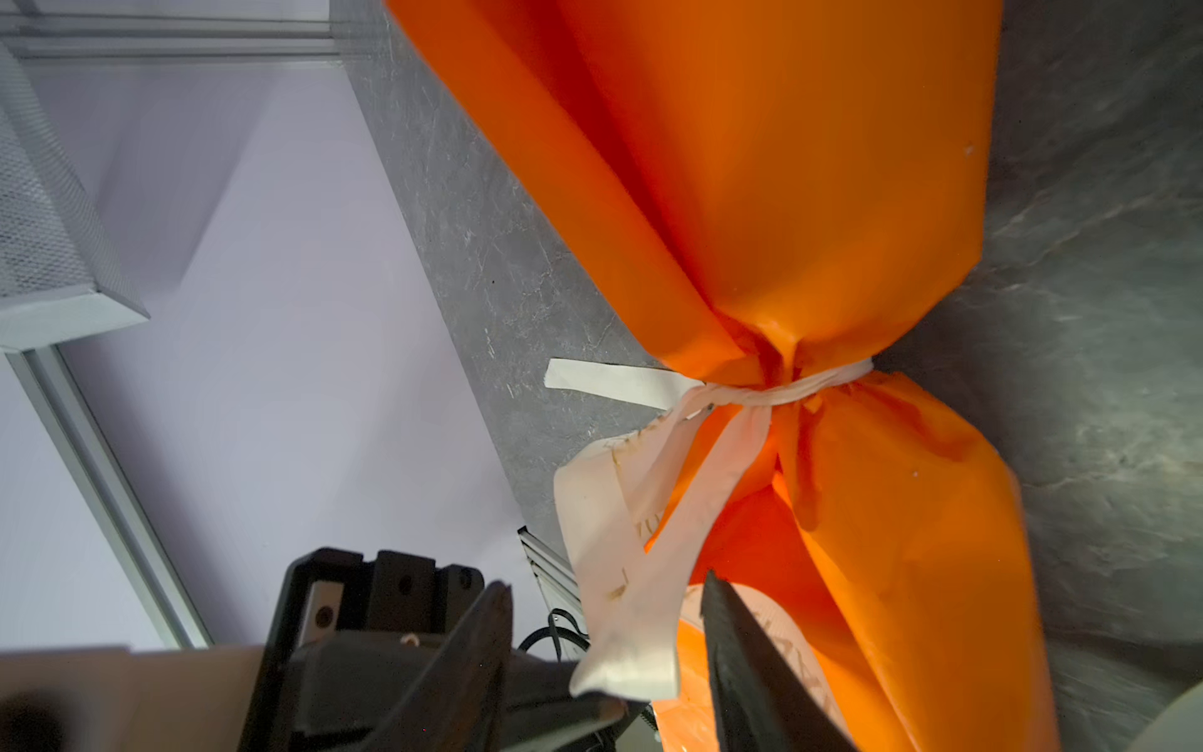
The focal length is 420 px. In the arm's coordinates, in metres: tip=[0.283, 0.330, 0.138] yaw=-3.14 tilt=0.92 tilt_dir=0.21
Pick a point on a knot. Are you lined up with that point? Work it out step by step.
Knot: at (749, 396)
Spot straight below the gripper: (768, 462)
Error right in the picture ~ -0.013 m
Error up in the picture ~ 0.014 m
Picture right, in the arm's axes = (cos(yaw), sin(yaw)) = (cos(-3.14), sin(-3.14)) = (-1.000, -0.002)
Picture up, in the arm's axes = (-sin(yaw), cos(yaw)) = (0.002, -1.000)
Move = error right * picture right + error up * picture up = -0.013 * (-1.000, -0.002) + 0.014 * (0.002, -1.000) = (0.013, -0.014) m
New position = tip + move = (0.283, 0.330) + (0.013, -0.014) = (0.296, 0.316) m
Distance to move = sqrt(0.013**2 + (-0.014)**2) = 0.019 m
Lined up (within 0.02 m)? 0.019 < 0.02, so yes
